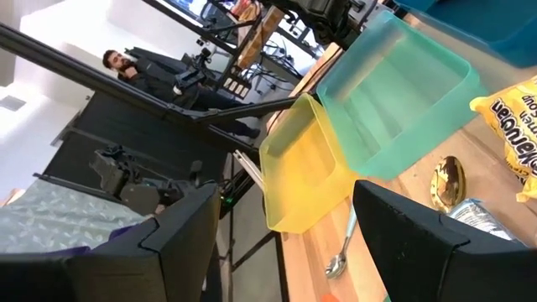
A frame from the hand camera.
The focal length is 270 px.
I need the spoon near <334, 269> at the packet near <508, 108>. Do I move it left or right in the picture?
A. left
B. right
B. right
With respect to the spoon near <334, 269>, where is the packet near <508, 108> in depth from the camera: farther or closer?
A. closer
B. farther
A. closer
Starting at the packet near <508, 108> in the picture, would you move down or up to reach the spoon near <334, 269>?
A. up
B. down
B. down
